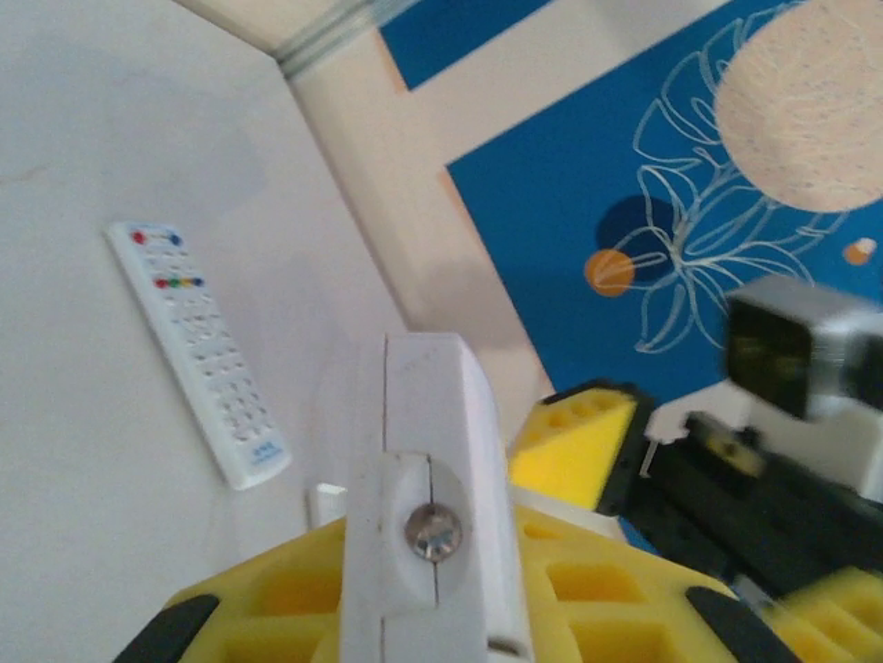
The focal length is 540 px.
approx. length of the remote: 18.0cm
